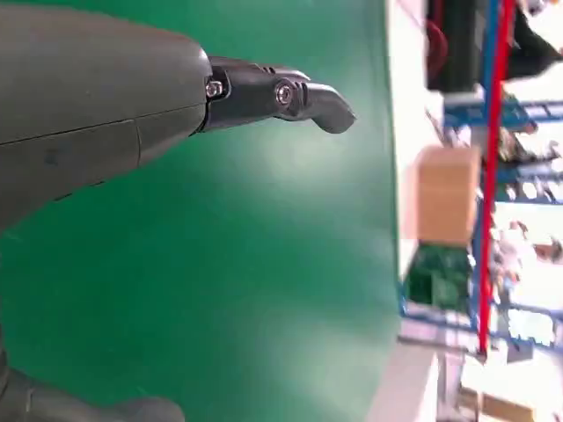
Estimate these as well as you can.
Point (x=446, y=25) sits 89 cm from the camera.
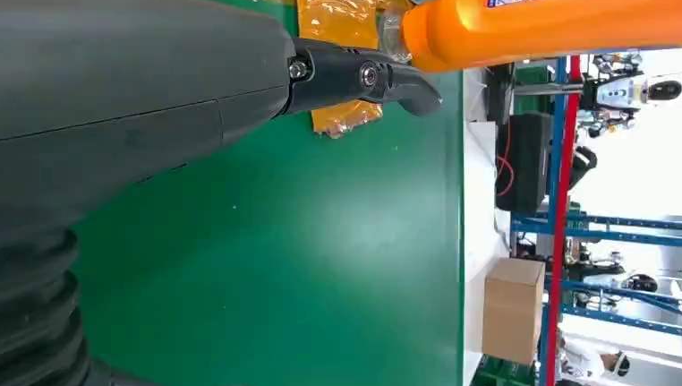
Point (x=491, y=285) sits 98 cm from the camera.
